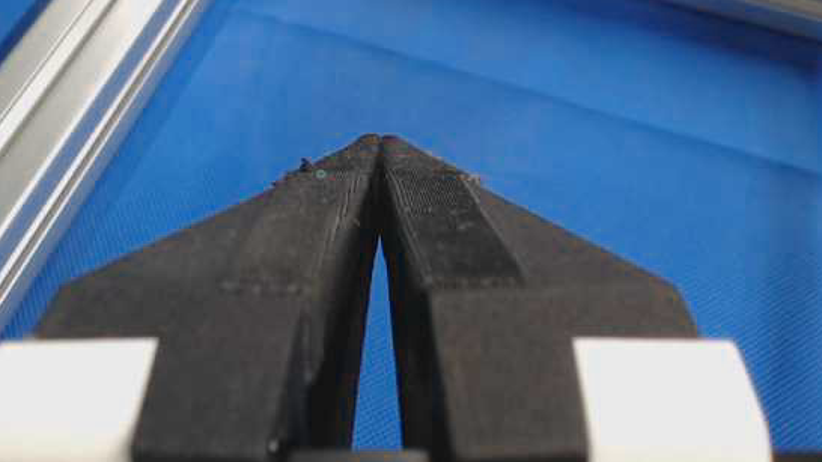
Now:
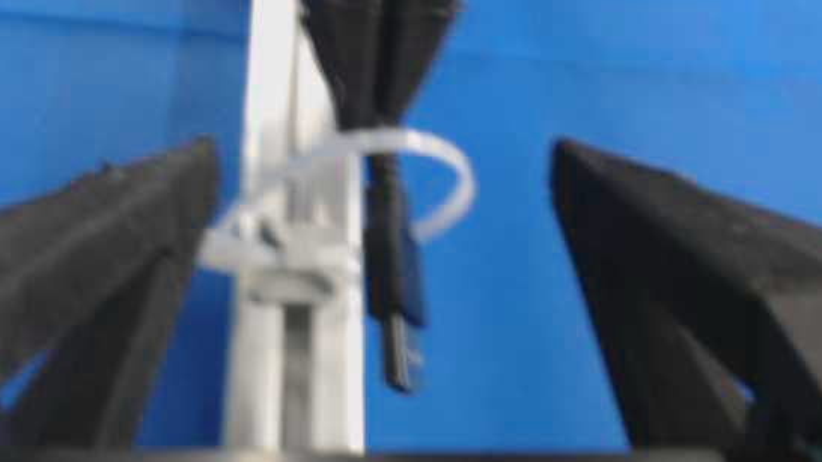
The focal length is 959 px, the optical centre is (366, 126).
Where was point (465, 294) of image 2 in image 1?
out of view
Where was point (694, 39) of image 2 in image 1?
out of view
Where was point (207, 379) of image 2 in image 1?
out of view
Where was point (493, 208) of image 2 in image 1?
out of view
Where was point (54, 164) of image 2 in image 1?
[754, 311]
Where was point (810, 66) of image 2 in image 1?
out of view
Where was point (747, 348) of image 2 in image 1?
on the gripper
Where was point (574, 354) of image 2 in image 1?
out of view
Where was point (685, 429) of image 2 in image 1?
on the gripper
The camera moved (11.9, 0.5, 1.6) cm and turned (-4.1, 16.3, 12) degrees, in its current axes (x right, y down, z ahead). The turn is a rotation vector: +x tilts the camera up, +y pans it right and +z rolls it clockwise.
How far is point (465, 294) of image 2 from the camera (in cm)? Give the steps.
Same point in image 1: out of view, so can't triangulate
Estimated depth ≈ 25.9 cm
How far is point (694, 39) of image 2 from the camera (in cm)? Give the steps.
Same point in image 1: out of view, so can't triangulate
Estimated depth ≈ 33.5 cm
